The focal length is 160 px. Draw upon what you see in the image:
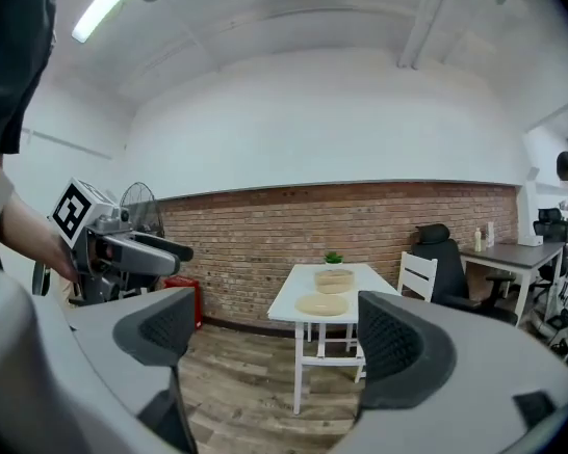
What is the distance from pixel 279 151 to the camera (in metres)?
1.28

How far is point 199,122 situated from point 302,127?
1.16 meters

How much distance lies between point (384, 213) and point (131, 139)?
11.642 ft

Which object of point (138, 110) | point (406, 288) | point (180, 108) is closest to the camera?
point (406, 288)

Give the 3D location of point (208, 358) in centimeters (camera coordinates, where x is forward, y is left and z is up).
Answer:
(104.4, 61.3, -114.4)

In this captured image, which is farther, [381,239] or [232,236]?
[232,236]

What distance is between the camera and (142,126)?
5.198 ft

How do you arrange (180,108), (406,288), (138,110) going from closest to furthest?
(406,288) < (180,108) < (138,110)

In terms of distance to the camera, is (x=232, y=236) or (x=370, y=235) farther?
(x=232, y=236)

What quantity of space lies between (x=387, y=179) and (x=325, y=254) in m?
0.82

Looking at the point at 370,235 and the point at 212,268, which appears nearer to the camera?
the point at 370,235

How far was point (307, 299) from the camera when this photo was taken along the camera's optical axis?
70.2 cm

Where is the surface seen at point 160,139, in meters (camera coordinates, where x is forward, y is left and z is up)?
(1.505, 1.577, 1.120)

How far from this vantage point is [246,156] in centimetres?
132.7

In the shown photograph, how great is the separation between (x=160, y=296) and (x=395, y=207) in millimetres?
1618

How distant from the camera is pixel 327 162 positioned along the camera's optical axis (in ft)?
4.01

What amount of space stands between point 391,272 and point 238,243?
4.768 ft

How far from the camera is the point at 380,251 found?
129.1 cm

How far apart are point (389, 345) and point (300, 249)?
1364mm

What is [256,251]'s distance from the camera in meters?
1.47

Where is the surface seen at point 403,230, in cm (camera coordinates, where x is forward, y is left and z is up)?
(125.5, -107.0, -4.0)

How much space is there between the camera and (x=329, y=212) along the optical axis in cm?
136.4

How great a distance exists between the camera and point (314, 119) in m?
1.22
